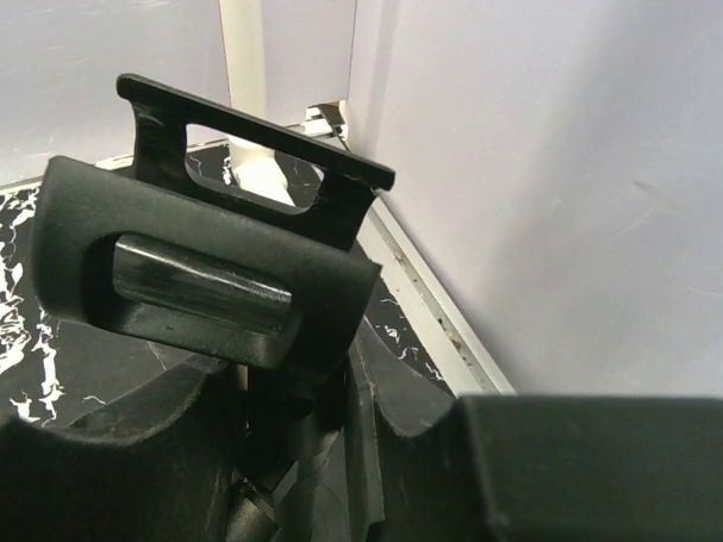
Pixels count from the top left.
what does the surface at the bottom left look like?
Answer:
It's a black surface with white marble-like veining.
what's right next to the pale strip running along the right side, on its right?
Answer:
a plain pale panel
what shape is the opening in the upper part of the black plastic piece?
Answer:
It's an elongated slot with rounded corners.
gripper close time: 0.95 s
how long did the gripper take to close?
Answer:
0.95 s
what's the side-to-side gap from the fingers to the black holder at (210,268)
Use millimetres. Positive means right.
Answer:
-9
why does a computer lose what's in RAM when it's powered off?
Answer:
Ordinary RAM is volatile, so it needs power to keep its data.
